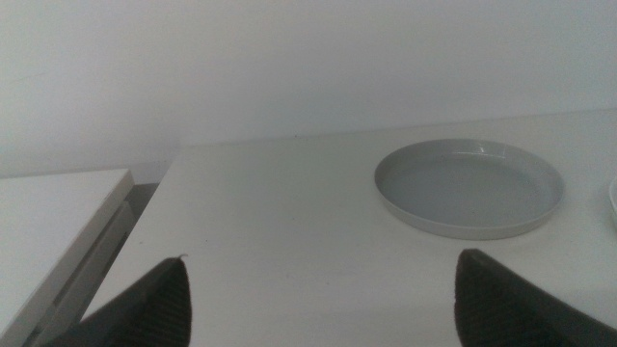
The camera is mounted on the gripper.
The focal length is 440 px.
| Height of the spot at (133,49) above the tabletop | 6.0 inches |
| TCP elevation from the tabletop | 7.2 inches |
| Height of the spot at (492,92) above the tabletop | 1.6 inches |
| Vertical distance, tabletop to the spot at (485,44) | 4.3 inches |
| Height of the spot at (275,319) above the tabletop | 0.0 inches |
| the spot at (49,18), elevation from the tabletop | 8.0 inches |
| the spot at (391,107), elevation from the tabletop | 1.3 inches |
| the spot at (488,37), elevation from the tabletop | 4.7 inches |
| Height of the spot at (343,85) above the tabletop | 2.9 inches |
